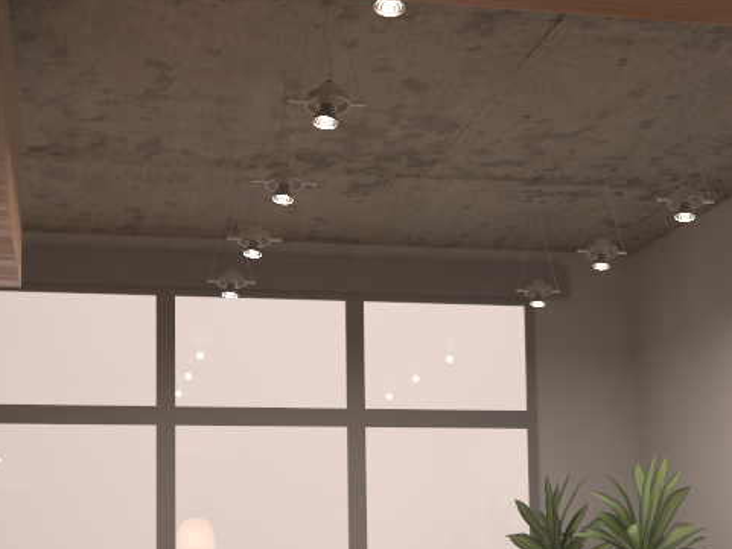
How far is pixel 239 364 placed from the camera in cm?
714

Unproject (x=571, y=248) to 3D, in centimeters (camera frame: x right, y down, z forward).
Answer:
(115, -14, 760)

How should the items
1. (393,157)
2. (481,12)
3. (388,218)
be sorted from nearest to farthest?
(481,12) < (393,157) < (388,218)

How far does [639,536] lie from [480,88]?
202 cm

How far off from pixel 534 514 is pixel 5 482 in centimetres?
283

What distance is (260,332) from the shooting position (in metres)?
7.20

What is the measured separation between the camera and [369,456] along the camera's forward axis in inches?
282

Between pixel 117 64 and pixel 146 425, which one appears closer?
pixel 117 64

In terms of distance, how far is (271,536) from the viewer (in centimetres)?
697

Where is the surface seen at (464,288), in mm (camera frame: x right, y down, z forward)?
(544, 81, 7457)

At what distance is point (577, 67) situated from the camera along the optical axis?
16.3ft

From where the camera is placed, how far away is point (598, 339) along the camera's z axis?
7613mm

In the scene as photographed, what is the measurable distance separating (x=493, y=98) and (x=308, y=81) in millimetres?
727

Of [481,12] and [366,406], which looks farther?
[366,406]

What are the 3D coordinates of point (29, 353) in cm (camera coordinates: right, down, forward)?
(-173, 41, 692)

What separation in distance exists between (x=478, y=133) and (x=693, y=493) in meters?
2.40

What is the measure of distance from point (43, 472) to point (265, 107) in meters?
2.56

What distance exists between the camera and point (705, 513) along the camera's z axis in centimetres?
668

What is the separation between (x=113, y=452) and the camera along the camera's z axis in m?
6.89

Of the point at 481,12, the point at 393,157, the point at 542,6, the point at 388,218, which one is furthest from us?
the point at 388,218

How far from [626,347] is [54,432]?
10.5ft

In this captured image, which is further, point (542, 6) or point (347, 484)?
point (347, 484)

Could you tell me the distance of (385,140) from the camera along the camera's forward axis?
572cm
